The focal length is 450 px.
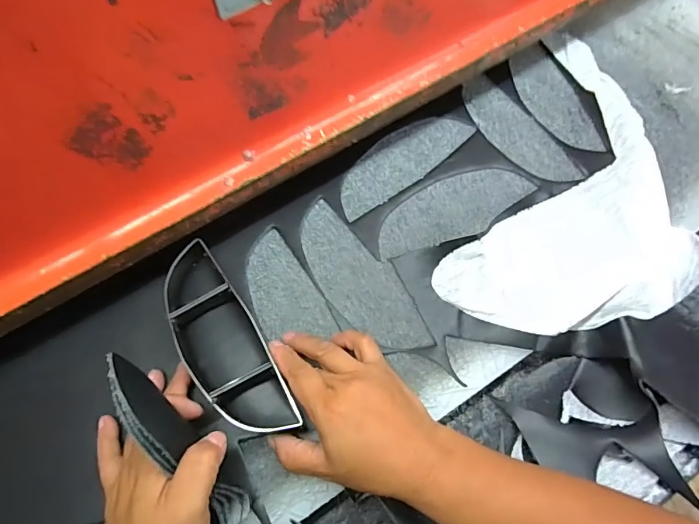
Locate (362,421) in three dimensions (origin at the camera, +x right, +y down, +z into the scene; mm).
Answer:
(9, 110, 312)

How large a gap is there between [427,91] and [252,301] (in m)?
0.257

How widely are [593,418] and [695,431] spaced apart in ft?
0.246

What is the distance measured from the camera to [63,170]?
308 mm

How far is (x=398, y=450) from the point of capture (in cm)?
30.9

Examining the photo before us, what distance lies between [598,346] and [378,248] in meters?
0.219

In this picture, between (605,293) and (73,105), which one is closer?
(73,105)

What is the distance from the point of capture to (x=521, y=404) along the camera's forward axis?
1.320 feet

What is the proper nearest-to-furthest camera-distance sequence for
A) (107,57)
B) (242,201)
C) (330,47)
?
(107,57) < (330,47) < (242,201)

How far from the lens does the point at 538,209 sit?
1.458 ft

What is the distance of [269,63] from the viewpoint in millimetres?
328

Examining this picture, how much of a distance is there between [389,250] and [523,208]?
0.465ft

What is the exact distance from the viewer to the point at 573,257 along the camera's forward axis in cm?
42.4

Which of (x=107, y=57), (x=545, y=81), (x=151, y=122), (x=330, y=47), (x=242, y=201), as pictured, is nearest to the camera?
(x=107, y=57)

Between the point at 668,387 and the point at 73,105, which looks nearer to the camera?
the point at 73,105

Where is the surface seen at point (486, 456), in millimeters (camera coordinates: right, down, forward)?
(94, 133, 307)

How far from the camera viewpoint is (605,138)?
0.479m

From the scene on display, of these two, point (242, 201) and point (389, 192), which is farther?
point (389, 192)

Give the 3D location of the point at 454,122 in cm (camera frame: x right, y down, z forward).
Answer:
(11.5, -15.3, 49.2)

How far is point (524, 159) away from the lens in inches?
18.58

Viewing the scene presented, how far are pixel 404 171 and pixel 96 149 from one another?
27.9cm

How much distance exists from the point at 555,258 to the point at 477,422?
16.8cm

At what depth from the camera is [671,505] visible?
355 millimetres
